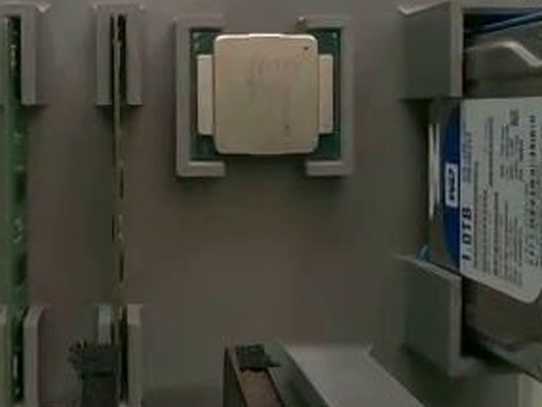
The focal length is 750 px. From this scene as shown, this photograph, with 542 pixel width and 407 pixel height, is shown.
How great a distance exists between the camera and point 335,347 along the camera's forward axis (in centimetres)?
30.1

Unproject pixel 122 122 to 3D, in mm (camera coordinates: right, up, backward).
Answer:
(-55, 30, -272)

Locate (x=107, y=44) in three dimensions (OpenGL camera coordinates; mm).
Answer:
(-55, 54, -248)

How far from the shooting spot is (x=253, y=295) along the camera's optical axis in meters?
0.29

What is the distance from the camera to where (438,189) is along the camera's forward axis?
284 millimetres

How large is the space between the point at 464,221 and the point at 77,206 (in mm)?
136

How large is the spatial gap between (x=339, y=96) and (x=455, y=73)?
42 millimetres

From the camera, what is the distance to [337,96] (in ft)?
0.92

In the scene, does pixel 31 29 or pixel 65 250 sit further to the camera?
pixel 65 250

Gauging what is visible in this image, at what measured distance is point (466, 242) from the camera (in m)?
0.27

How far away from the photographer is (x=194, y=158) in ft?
0.89

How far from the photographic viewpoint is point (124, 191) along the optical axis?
0.903 ft

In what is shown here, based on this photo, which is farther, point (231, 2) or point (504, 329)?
point (231, 2)

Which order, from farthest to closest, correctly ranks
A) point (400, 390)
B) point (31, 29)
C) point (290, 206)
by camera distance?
1. point (290, 206)
2. point (400, 390)
3. point (31, 29)

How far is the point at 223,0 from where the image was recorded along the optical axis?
0.908 feet

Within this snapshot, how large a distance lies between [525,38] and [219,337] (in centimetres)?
14.9

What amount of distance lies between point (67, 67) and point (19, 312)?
0.09 metres

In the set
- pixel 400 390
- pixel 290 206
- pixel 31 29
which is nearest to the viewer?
pixel 31 29

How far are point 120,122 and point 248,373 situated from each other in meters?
0.15

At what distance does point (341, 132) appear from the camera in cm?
28.0

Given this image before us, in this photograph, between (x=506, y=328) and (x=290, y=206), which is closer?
(x=506, y=328)

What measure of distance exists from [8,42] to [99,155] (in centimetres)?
5.5

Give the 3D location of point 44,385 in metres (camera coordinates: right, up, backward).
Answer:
(-0.083, -0.067, -0.272)
